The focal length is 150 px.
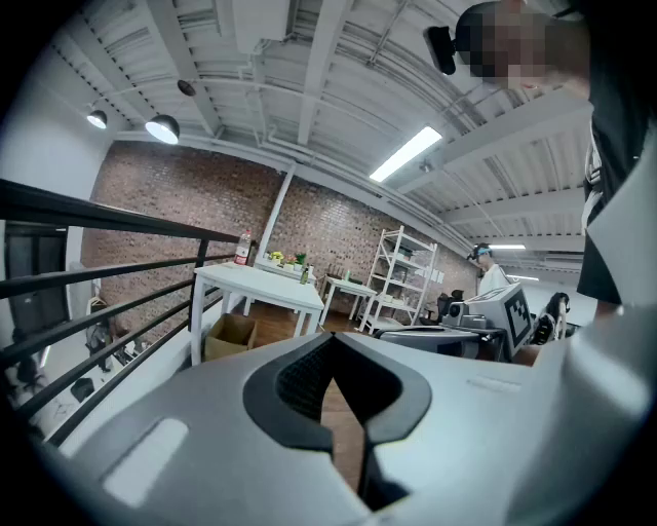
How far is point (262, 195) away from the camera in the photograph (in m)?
2.51

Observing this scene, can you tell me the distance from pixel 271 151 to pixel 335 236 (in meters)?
1.98

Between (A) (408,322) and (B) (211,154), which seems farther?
(A) (408,322)

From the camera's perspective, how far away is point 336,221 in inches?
112.76

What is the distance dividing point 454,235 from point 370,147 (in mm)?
2958

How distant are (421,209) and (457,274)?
8.917 ft

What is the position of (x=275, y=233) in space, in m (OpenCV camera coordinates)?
(-0.963, -0.440, 2.608)

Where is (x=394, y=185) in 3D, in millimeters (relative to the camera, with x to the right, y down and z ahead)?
(1190, -1368, 2614)

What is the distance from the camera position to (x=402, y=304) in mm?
2711

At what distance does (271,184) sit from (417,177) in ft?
8.02

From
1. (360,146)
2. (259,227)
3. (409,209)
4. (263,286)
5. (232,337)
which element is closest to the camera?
(263,286)

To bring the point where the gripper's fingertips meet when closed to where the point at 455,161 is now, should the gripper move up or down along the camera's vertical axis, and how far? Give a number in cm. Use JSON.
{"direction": "up", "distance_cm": 123.3}

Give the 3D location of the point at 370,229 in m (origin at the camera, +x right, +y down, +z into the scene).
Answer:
(0.793, -0.591, 3.048)

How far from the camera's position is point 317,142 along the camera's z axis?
7.609 feet

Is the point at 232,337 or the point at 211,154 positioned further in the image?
the point at 211,154

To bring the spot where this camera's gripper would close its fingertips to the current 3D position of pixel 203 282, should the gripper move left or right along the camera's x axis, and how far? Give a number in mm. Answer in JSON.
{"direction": "left", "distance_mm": 754}

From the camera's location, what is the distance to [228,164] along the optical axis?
2289 mm

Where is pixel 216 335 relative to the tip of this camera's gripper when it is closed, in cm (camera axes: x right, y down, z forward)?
(-94.4, 57.3, 91.3)

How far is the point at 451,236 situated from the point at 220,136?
18.661 ft

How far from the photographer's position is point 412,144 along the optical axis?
1.24 metres

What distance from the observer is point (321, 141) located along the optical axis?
227.5cm

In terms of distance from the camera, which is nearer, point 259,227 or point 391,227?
point 259,227

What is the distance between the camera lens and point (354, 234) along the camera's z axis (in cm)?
296.9

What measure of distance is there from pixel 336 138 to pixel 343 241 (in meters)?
1.81

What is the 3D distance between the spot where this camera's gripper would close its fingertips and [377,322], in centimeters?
295.7

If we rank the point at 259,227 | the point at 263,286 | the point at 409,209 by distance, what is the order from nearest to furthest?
the point at 263,286 < the point at 259,227 < the point at 409,209

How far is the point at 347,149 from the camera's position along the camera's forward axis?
91.53 inches
